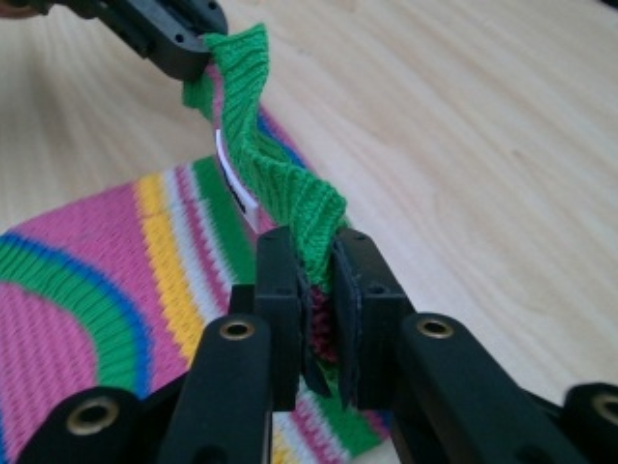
Q: What's the camera's distance to the white label at pixel <236, 182> in m?
A: 0.133
Q: Depth reading at the surface at <300, 261> in m?
A: 0.099
Q: Kindly provide the distance between the surface at <379, 87> and the surface at <116, 169>. Give it in m.
A: 0.175
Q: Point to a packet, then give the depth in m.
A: Not found.
